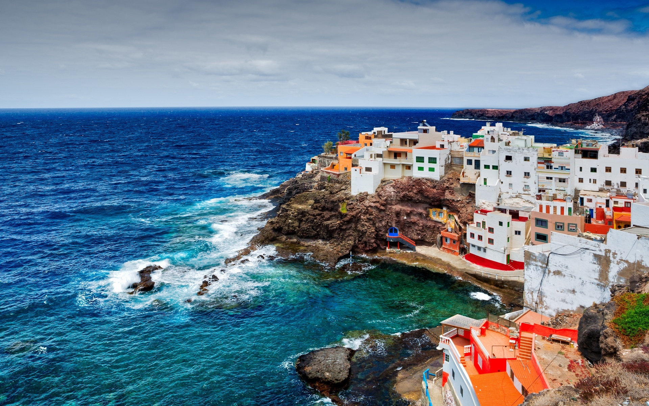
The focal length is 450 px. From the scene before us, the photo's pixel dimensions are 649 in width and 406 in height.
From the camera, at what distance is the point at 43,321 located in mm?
50531

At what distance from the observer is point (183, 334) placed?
156 feet

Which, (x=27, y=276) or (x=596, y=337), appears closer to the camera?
(x=596, y=337)

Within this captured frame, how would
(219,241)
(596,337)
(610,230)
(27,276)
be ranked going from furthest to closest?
(219,241), (27,276), (610,230), (596,337)

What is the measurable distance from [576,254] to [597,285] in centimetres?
316

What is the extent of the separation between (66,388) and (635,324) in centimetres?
4371

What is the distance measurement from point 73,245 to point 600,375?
74355 mm

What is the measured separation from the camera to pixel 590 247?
1609 inches

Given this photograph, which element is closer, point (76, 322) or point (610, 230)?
point (610, 230)

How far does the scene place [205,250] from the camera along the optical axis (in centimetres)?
7019

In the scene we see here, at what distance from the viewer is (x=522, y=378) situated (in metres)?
28.7

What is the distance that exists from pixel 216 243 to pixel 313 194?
18656 millimetres

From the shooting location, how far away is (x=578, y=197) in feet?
221

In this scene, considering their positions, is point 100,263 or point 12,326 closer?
point 12,326

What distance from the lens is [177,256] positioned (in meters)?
67.7

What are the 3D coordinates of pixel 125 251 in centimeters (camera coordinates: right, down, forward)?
(-3102, 760, 7038)

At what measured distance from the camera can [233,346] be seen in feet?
149

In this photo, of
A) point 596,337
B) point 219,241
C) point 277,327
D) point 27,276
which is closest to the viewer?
point 596,337

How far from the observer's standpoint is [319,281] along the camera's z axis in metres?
60.3

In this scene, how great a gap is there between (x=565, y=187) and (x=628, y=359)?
164 feet

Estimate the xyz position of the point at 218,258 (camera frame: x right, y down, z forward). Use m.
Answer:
(-15.70, 8.26, 66.75)

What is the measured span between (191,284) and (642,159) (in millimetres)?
65919

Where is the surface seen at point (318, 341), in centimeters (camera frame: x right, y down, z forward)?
(-60, 1412, 4622)
